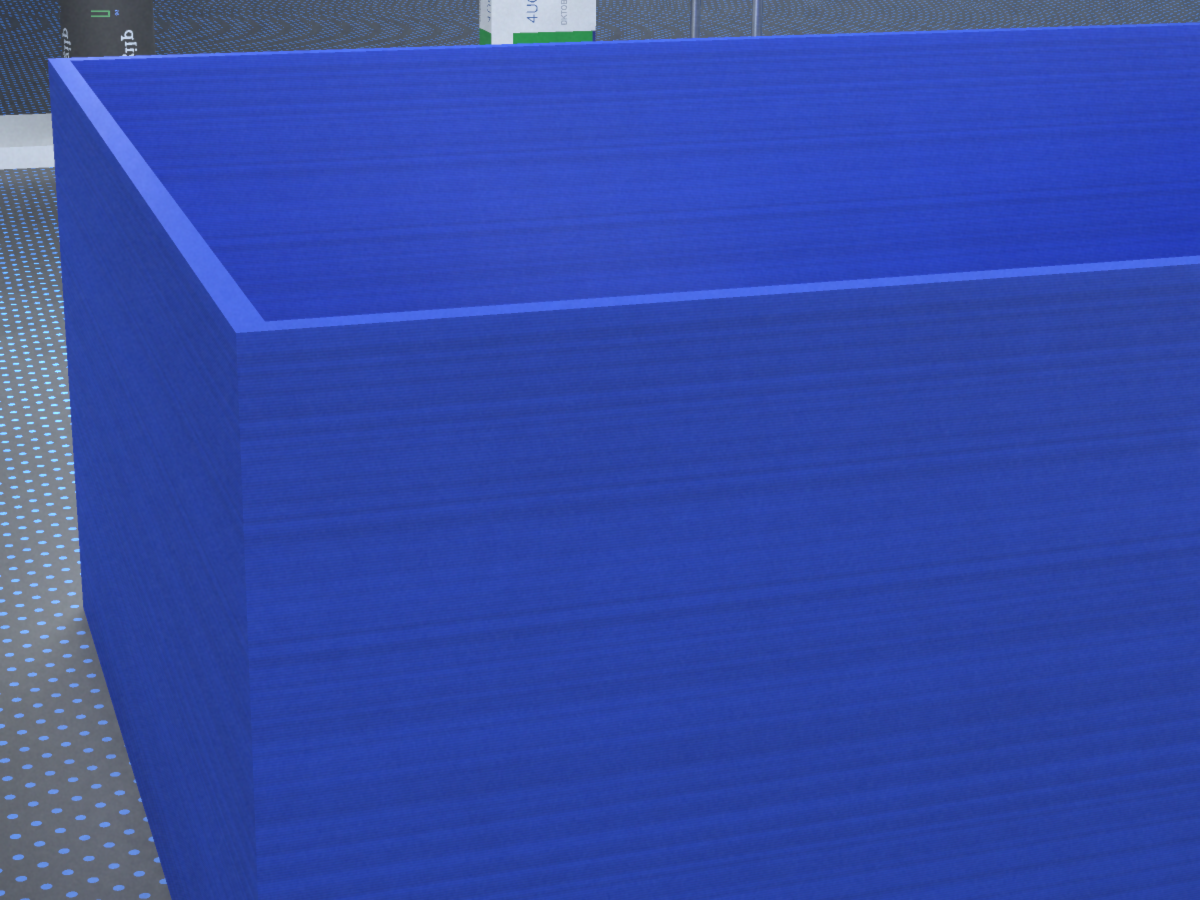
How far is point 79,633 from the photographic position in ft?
2.78

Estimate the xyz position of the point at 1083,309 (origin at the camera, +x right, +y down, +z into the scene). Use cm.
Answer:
(11.4, -3.3, 51.1)

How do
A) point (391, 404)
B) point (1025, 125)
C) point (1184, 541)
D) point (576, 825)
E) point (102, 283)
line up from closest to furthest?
point (391, 404), point (576, 825), point (1184, 541), point (102, 283), point (1025, 125)

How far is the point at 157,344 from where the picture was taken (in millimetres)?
570

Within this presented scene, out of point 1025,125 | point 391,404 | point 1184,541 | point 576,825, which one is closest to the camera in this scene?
point 391,404

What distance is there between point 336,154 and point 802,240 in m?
0.20

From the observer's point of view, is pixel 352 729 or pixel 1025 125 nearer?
pixel 352 729

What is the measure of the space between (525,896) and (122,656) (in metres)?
0.27

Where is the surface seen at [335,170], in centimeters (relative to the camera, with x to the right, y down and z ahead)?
(-10.3, -10.9, 84.5)

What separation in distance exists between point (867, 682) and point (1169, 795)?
0.327ft

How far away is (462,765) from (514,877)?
0.109 feet

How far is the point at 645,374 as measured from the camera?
479 millimetres

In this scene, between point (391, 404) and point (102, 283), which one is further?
point (102, 283)

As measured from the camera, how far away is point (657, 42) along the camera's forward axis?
87.2 centimetres

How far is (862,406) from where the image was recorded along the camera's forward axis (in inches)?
19.65

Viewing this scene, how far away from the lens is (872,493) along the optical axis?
507mm

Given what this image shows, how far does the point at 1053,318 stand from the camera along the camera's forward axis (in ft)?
1.67

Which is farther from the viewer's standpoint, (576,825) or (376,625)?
(576,825)

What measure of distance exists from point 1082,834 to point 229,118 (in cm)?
43.8

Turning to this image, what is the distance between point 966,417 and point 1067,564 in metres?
0.05

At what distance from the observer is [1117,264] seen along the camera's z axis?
1.691 ft

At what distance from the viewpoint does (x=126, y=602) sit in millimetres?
707

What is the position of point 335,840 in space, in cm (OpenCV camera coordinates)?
(-6.0, 8.8, 48.9)
